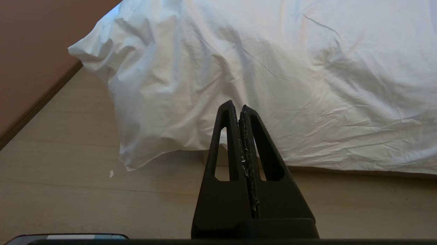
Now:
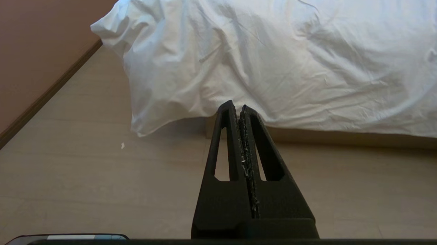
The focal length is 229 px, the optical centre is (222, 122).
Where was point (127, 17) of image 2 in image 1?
[110, 40]
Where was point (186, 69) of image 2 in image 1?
[180, 101]
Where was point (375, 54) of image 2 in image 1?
[408, 88]
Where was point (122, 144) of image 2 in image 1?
[111, 172]
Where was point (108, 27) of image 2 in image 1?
[89, 50]
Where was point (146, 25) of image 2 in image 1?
[133, 49]
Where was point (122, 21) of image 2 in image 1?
[105, 44]
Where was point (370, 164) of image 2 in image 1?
[388, 198]
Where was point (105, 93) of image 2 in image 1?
[94, 111]
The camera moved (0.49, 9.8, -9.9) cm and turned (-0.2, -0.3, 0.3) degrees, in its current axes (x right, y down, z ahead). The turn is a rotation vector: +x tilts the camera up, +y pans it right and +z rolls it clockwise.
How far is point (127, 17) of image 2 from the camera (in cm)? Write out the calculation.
Same point in image 1: (110, 40)
Lens distortion: small
With the camera's turn undone = (110, 40) rotated by (0.2, 0.3, -0.3) degrees = (111, 40)
Parallax in y = 40 - 17 = 23 px
Pixels from centre = 40 - 122 = -82 px
Depth = (focal length · move down - pixels from centre · move ahead) / parallax = (229 · 9.8 - (-82) · (-9.9)) / 23 = (2244.2 - 811.8) / 23 = 1432.4 / 23 = 62.3 cm
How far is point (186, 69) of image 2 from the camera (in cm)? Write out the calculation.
Same point in image 1: (180, 101)
Lens distortion: small
With the camera's turn undone = (180, 101) rotated by (0.2, 0.3, -0.3) degrees = (181, 100)
Parallax in y = 100 - 69 = 31 px
Pixels from centre = 100 - 122 = -22 px
Depth = (focal length · move down - pixels from centre · move ahead) / parallax = (229 · 9.8 - (-22) · (-9.9)) / 31 = (2244.2 - 217.8) / 31 = 2026.4 / 31 = 65.4 cm
